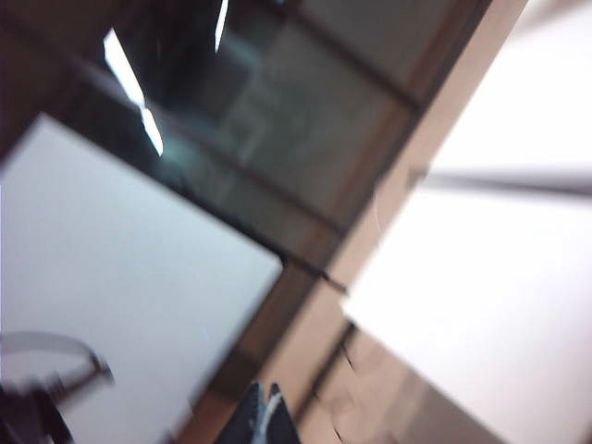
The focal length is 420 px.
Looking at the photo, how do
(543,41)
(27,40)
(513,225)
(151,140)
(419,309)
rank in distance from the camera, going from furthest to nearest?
(151,140) > (27,40) > (543,41) > (419,309) > (513,225)

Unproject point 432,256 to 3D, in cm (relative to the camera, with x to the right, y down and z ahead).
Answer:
(18.1, 5.0, 58.0)

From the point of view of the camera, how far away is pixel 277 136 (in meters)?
3.059

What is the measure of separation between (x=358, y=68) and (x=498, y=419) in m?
2.926

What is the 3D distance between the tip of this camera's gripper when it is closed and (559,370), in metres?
0.338

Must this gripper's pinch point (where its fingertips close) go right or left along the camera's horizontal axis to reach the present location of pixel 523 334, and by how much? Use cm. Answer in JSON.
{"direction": "right", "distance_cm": 21.3}

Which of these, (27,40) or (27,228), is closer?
(27,228)

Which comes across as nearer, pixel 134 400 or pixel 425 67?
pixel 134 400

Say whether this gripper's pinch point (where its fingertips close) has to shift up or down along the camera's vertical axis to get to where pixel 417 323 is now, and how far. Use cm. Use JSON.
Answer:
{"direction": "down", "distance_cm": 9.1}

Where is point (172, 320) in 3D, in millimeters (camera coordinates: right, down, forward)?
(-380, 295, 1246)

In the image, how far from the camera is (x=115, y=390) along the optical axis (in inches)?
47.83

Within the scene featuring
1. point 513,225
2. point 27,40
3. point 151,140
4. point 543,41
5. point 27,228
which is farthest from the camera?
point 151,140

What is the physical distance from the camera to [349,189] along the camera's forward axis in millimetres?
3182

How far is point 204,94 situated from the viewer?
9.707 feet

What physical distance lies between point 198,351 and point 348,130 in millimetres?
2228

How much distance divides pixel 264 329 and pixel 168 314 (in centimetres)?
144.5

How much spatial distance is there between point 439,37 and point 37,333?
2.794 m

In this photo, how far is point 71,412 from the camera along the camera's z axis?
1.192 m

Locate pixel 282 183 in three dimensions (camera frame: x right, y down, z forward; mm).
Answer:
(-138, -273, 3089)

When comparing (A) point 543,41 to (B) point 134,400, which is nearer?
(A) point 543,41

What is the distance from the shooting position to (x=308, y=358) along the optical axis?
153.3 cm

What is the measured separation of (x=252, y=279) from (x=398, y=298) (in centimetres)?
75.3

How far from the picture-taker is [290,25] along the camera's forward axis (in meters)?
2.917

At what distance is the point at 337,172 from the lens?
315.3cm

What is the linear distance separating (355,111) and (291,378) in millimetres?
2094

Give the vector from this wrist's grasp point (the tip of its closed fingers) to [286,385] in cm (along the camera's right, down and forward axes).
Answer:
(-4.9, 59.5, 152.5)

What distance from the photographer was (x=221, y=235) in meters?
1.266
